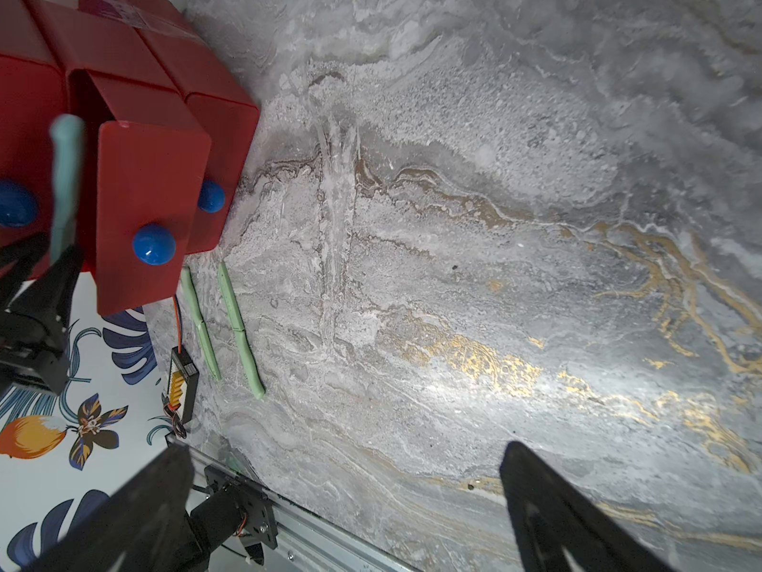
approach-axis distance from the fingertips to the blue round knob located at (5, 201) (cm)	15.2
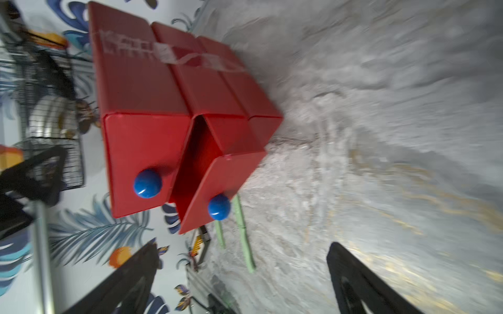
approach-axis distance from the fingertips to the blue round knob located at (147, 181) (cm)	9.6
